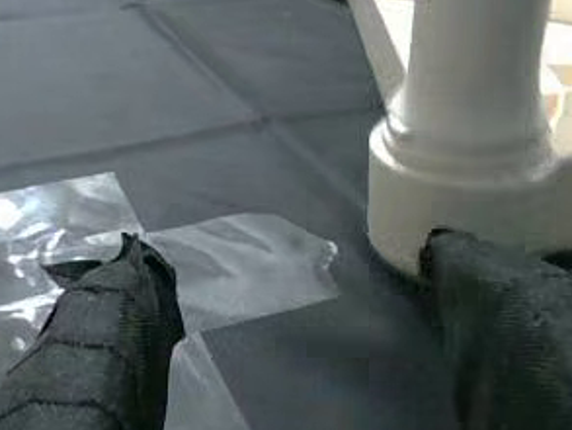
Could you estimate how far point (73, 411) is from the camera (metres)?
0.068 metres.
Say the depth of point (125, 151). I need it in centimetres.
31.2 centimetres.
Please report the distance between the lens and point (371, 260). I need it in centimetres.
24.5 centimetres.
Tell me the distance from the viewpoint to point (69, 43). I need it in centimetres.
42.7 centimetres.
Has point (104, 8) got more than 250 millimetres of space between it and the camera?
Yep.
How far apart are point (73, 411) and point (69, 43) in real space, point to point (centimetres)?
38.9 centimetres.
